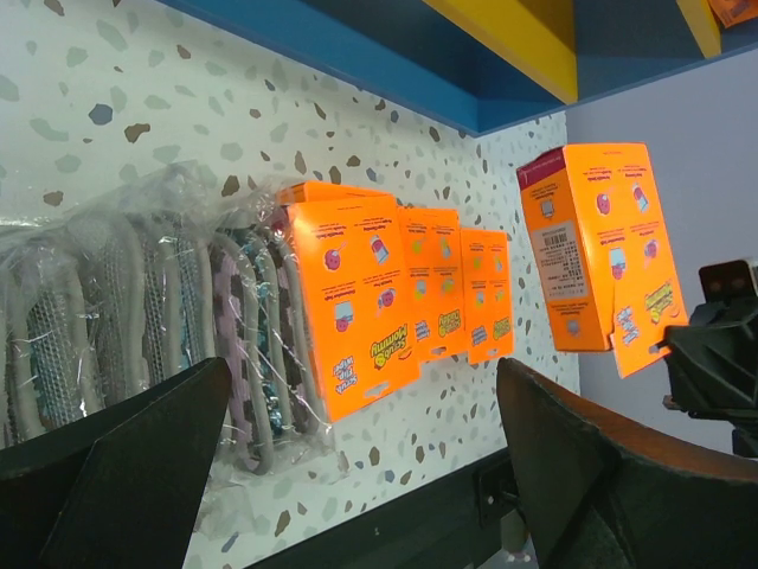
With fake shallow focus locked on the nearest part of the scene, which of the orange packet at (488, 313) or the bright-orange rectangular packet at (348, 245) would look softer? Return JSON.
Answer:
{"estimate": "the orange packet"}
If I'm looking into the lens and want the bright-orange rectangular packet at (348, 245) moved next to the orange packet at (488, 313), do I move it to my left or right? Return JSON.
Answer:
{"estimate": "left"}
